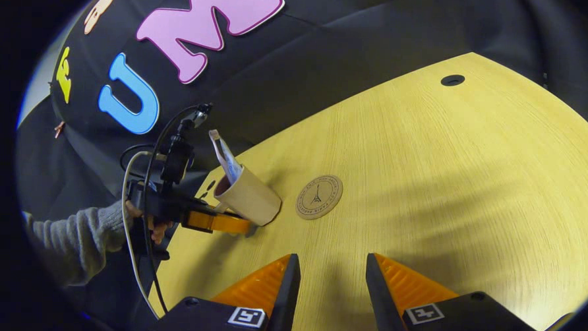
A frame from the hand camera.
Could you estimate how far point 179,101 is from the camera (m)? 0.567
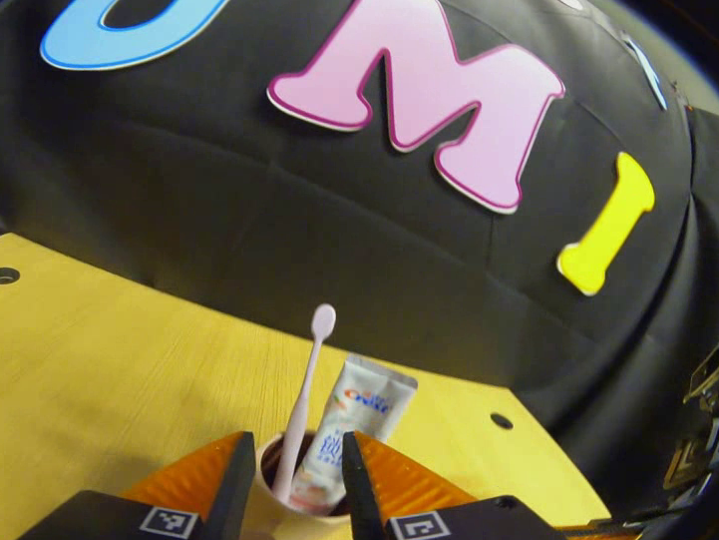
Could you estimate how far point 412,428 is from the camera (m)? 0.363
